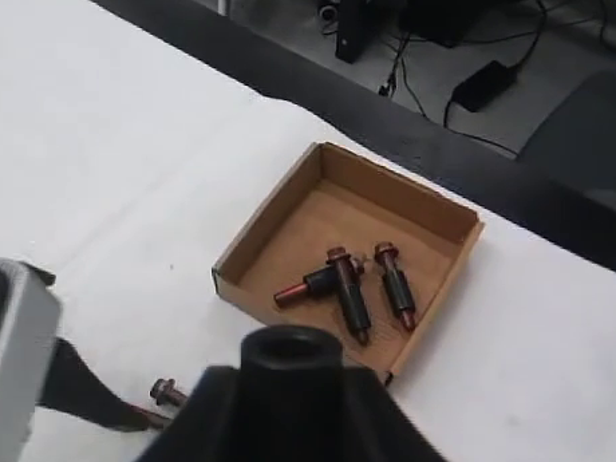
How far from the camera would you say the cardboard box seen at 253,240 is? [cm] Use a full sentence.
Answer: The distance between the lens and the cardboard box seen at 253,240 is 51.4 centimeters.
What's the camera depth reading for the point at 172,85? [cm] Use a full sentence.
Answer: By my estimate, the point at 172,85 is 64.1 centimeters from the camera.
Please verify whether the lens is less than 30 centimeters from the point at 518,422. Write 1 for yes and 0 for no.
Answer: 0
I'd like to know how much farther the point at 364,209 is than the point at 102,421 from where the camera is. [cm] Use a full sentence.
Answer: The additional distance from the camera to the point at 364,209, beyond the point at 102,421, is 23.6 centimeters.
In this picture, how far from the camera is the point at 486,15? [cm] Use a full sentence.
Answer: Looking through the camera, the point at 486,15 is about 179.1 centimeters away.
